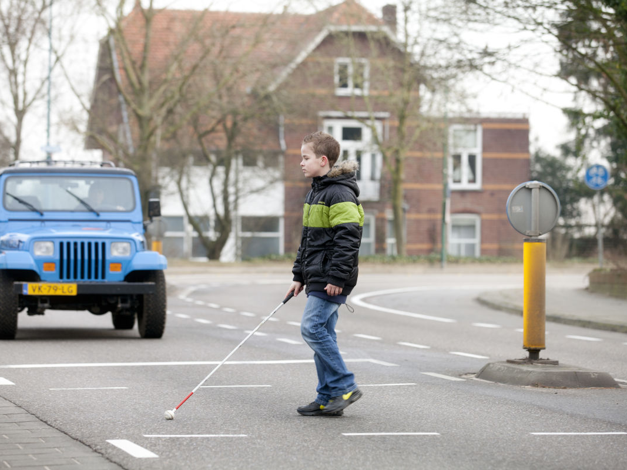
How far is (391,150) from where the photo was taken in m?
70.2

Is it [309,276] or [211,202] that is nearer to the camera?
[309,276]

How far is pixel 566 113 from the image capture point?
37505 mm

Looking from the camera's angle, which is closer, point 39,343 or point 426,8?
point 39,343

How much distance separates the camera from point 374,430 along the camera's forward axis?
37.6ft

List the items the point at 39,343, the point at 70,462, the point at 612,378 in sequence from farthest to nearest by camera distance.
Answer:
the point at 39,343, the point at 612,378, the point at 70,462

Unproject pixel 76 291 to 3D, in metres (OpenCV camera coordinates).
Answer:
(-2.76, 0.66, 21.22)

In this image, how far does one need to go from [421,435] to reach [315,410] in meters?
1.44

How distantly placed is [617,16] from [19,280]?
40.4 feet

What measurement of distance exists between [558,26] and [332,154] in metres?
20.2

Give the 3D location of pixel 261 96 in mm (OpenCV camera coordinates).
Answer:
(-1786, -4781, 63056)

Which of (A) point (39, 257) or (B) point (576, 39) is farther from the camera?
(B) point (576, 39)

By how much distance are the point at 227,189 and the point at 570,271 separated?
1349 cm

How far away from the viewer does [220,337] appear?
76.1ft

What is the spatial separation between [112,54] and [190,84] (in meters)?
5.34

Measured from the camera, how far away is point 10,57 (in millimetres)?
65641

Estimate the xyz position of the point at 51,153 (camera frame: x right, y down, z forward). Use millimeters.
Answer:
(-7529, -2338, 52421)

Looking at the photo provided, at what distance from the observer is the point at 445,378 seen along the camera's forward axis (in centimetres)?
1631

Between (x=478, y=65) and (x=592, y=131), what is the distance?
44163 mm

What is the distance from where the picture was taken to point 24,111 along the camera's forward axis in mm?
66973

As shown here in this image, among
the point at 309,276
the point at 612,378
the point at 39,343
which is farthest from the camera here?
the point at 39,343

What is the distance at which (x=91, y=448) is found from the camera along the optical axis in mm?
10375

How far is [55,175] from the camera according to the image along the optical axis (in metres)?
24.2
